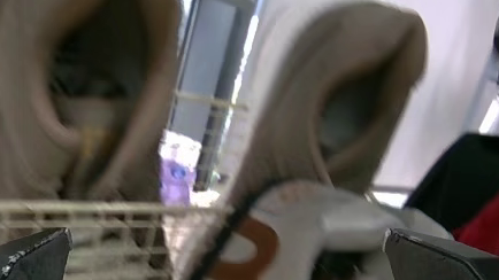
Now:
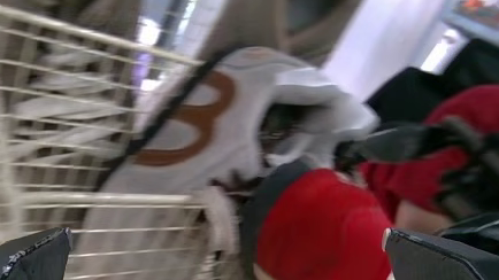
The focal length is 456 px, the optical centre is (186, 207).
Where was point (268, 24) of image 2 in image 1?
[303, 152]
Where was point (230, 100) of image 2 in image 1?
[271, 254]
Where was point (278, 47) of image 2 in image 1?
[319, 176]
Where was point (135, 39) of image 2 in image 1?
[156, 199]
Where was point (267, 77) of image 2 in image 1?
[310, 223]
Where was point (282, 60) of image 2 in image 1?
[325, 196]
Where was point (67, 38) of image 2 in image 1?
[78, 217]
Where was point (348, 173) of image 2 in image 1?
out of view
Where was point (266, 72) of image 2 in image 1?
[308, 217]
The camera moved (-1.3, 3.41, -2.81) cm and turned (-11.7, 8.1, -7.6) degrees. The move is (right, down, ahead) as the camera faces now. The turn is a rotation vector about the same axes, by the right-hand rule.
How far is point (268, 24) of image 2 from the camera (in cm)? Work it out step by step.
Same point in image 1: (303, 152)
Lens distortion: small
Corrected for the turn = (303, 152) rotated by (11.7, -8.1, 7.6) degrees = (252, 69)
Disparity in y = 69 - 24 = 45 px
Pixels from centre = 69 - 207 = -138 px
Depth = (focal length * move down - pixels from centre * move ahead) / disparity = (456 * 3.41 - (-138) * (-2.81)) / 45 = (1554.96 - 387.78) / 45 = 1167.18 / 45 = 25.9 cm
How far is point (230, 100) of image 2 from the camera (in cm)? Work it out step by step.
Same point in image 1: (271, 254)
Lens distortion: small
Corrected for the turn = (271, 254) rotated by (11.7, -8.1, 7.6) degrees = (205, 167)
Disparity in y = 167 - 100 = 67 px
Pixels from centre = 167 - 207 = -40 px
Depth = (focal length * move down - pixels from centre * move ahead) / disparity = (456 * 3.41 - (-40) * (-2.81)) / 67 = (1554.96 - 112.4) / 67 = 1442.56 / 67 = 21.5 cm
